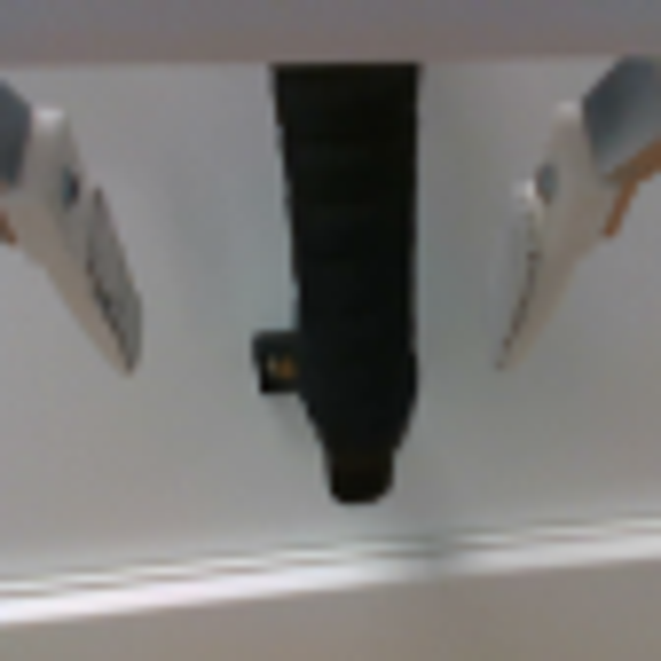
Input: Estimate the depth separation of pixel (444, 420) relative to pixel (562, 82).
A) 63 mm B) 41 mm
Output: A
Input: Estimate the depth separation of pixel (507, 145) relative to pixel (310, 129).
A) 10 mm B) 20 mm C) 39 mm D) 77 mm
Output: D
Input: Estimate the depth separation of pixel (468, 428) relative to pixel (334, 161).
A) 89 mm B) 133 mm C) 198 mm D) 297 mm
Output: B
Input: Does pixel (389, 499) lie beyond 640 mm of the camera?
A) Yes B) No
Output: B
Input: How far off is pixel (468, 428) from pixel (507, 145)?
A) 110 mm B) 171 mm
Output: A
